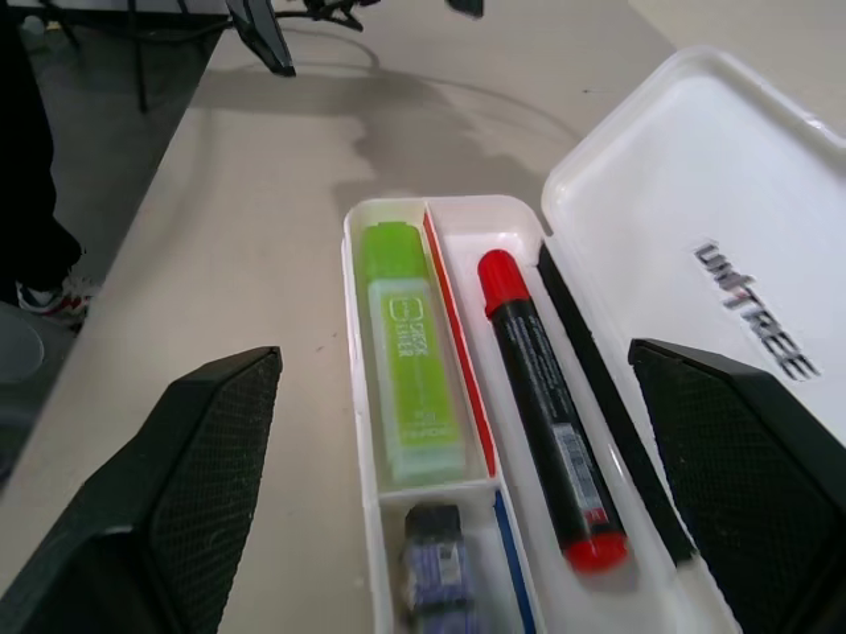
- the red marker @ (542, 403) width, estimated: 1.8 centimeters.
